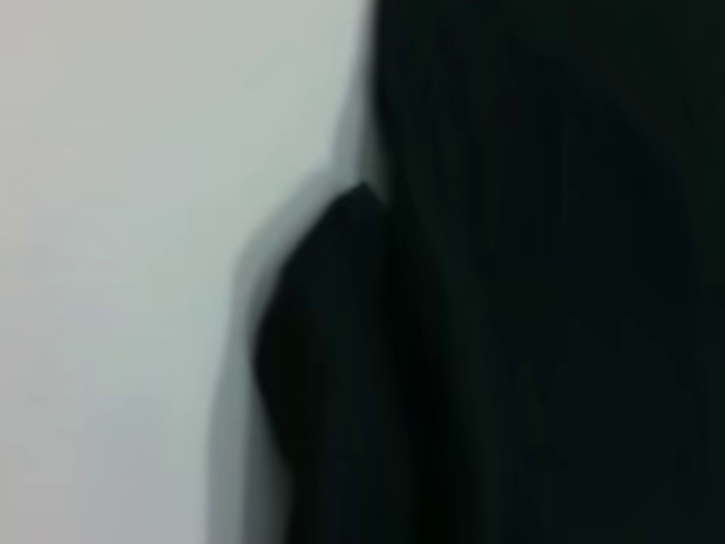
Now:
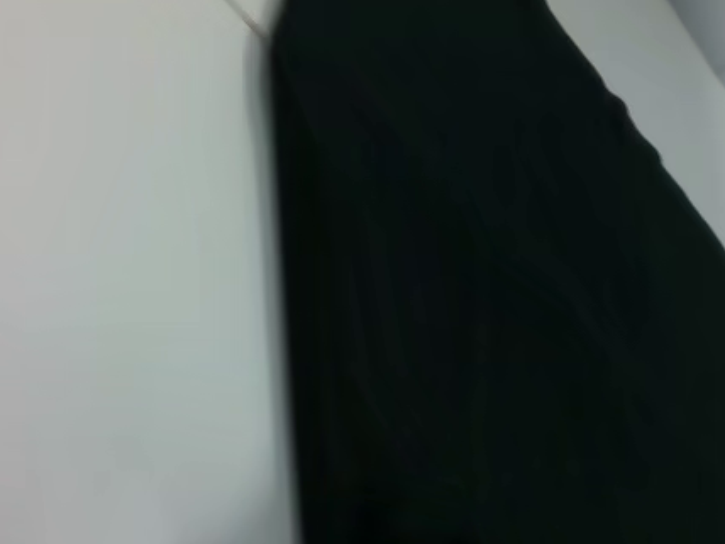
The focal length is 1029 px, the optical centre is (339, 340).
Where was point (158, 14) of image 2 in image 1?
out of view
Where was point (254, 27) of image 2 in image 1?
out of view
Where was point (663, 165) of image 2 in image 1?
out of view
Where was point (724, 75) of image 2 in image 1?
out of view
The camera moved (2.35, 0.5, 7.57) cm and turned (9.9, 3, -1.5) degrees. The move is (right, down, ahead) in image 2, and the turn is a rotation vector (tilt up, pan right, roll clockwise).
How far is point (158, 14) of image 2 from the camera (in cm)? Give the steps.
In image 1: out of view, so can't triangulate
Estimated depth ≈ 27.8 cm
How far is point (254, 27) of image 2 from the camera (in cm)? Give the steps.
In image 1: out of view, so can't triangulate
Estimated depth ≈ 31.7 cm
